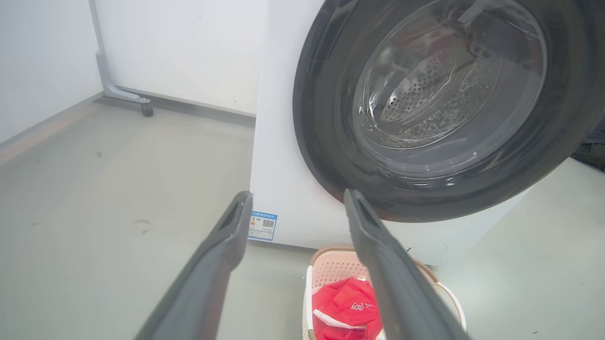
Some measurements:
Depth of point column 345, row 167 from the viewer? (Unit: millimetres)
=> 423 mm
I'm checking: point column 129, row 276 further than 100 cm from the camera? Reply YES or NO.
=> NO
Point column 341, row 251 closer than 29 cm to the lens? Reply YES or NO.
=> NO
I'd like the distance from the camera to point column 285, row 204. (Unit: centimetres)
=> 52.8 cm
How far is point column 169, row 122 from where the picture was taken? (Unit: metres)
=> 1.058 m
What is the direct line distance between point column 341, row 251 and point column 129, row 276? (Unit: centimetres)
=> 48.1 cm
